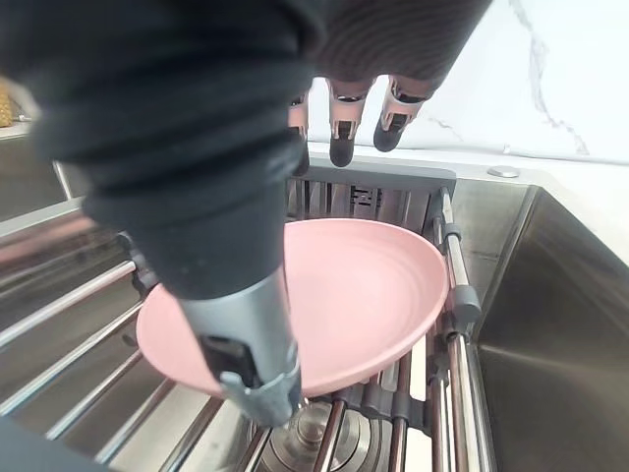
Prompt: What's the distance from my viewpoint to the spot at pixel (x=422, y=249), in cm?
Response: 21.7 centimeters.

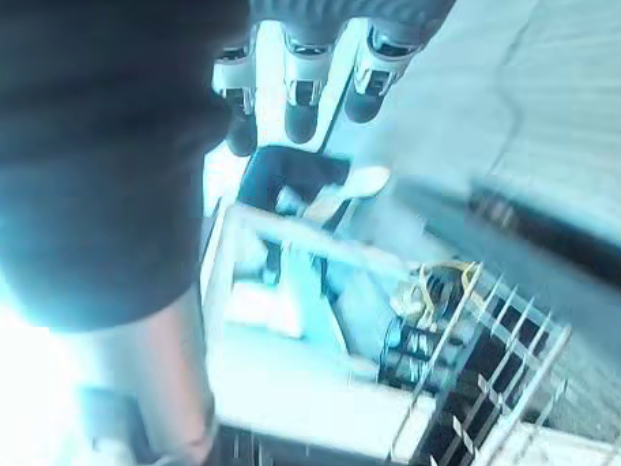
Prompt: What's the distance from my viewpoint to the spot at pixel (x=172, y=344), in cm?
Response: 10.2 centimeters.

